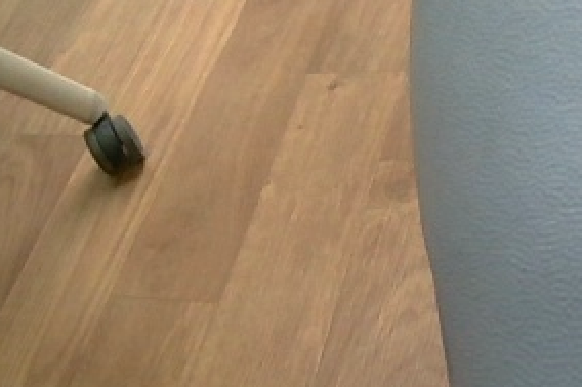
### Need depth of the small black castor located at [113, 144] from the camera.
80.2 centimeters

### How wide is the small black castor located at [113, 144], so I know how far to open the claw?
4.8 centimeters

